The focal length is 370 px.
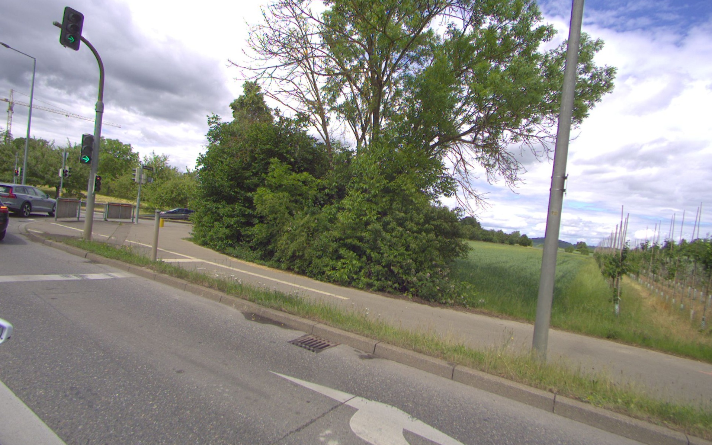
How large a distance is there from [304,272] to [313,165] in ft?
18.4

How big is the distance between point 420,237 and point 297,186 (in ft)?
15.7

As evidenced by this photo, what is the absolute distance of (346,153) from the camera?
14.8 m

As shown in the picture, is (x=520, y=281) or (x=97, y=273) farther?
(x=520, y=281)

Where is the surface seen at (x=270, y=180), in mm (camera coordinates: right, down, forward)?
(-3105, -1457, 13320)

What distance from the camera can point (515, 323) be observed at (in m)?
9.60

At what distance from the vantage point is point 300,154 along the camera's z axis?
48.9 ft

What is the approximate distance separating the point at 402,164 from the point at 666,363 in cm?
836

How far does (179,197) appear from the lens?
1876 inches

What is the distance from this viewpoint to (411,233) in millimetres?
11449

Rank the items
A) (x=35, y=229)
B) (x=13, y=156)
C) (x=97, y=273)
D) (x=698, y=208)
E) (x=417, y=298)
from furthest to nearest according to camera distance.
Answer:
(x=13, y=156) → (x=698, y=208) → (x=35, y=229) → (x=417, y=298) → (x=97, y=273)

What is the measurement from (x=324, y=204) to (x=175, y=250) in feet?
19.2

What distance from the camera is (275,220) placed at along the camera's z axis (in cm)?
1408

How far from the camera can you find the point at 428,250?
11.2 metres

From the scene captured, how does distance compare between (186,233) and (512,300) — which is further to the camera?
(186,233)

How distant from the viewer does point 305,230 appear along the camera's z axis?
12.1 metres

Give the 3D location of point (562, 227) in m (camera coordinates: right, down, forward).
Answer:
(2.81, 0.06, 4.99)

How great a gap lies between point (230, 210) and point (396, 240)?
725 cm

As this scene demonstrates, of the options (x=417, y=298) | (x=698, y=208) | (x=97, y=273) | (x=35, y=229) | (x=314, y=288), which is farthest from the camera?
(x=698, y=208)

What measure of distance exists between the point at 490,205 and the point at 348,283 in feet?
35.7

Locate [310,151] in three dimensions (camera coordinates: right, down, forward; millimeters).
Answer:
(-1866, -2751, 14958)

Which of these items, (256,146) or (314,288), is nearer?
(314,288)

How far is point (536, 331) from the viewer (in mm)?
8963
